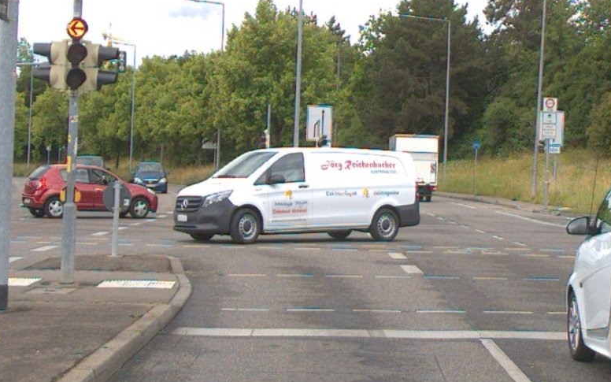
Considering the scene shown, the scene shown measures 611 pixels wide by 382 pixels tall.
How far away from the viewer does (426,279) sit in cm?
1720

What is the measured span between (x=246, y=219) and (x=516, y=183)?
153ft

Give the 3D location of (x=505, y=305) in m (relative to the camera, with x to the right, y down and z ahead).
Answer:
(2.22, 1.21, 14.07)

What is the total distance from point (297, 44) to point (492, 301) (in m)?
55.9

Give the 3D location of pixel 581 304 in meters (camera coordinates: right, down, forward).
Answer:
(2.24, 0.88, 10.25)

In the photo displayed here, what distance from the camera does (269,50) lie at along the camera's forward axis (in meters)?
69.8

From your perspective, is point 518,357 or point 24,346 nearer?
point 24,346

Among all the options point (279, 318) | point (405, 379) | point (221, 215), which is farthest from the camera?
point (221, 215)

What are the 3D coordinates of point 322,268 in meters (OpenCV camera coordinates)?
(0.25, 1.09, 18.87)

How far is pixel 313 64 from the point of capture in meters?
70.9

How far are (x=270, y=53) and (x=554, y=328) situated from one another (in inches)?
2305

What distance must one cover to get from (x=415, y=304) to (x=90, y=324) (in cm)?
470

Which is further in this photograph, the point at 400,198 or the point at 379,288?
the point at 400,198

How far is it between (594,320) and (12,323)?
4806 millimetres

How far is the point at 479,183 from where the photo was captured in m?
78.5

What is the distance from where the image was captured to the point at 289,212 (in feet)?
83.7

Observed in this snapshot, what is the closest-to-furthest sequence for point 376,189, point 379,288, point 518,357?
1. point 518,357
2. point 379,288
3. point 376,189

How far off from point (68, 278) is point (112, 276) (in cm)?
115

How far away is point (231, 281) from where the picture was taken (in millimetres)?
16844

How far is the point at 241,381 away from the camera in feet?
29.5

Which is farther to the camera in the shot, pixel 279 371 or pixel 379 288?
pixel 379 288

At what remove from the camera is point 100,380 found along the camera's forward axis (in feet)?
27.9

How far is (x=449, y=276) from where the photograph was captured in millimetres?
17675
